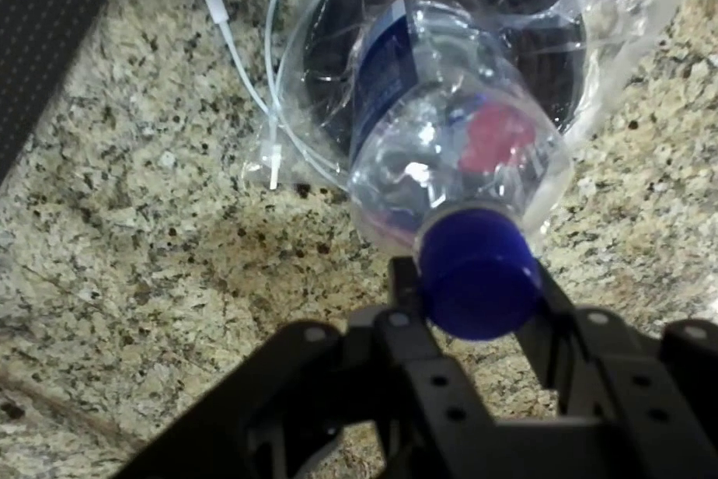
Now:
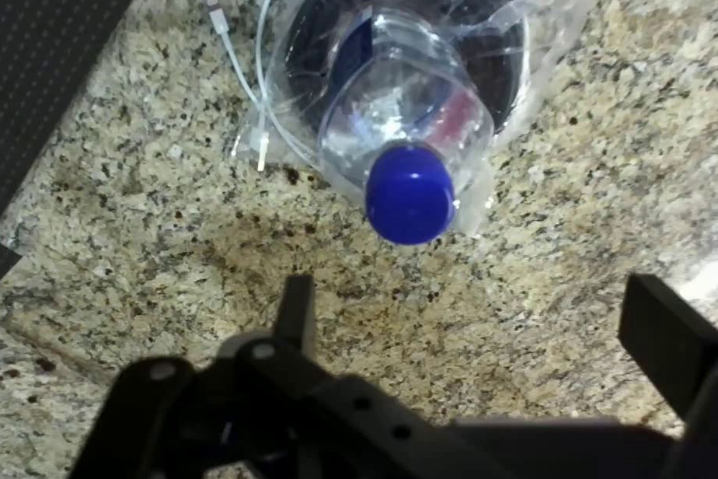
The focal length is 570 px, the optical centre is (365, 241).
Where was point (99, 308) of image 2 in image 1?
[82, 337]
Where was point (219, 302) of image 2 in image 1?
[220, 329]
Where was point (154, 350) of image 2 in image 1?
[144, 385]
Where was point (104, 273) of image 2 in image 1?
[90, 296]
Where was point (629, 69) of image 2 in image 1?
[703, 63]
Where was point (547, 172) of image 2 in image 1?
[600, 184]
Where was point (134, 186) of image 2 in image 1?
[122, 199]
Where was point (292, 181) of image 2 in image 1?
[302, 194]
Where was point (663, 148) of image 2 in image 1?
out of view
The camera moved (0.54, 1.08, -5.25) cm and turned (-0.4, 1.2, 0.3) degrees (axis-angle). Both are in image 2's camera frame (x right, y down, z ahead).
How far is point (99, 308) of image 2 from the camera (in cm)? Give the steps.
Same point in image 1: (82, 337)
Lens distortion: small
Without the rotation = (82, 337) rotated by (0.4, -1.2, -0.3) degrees = (68, 335)
Disparity in x = 68 - 99 = -31 px
Pixels from centre = 68 - 365 = -297 px
Depth = (focal length × move right - pixels from centre × move ahead) / disparity = (570 × 0.54 - (-297) × (-5.25)) / (-31) = (307.8 - 1559.25) / (-31) = -1251.45 / (-31) = 40.4 cm
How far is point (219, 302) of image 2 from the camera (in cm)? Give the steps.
Same point in image 1: (220, 329)
Lens distortion: small
Without the rotation = (220, 329) rotated by (0.4, -1.2, -0.3) degrees = (208, 326)
Disparity in y = 326 - 302 = 24 px
Pixels from centre = 326 - 241 = 85 px
Depth = (focal length × move down - pixels from centre × move ahead) / disparity = (570 × 1.08 - 85 × (-5.25)) / 24 = (615.6 - (-446.25)) / 24 = 1061.85 / 24 = 44.2 cm
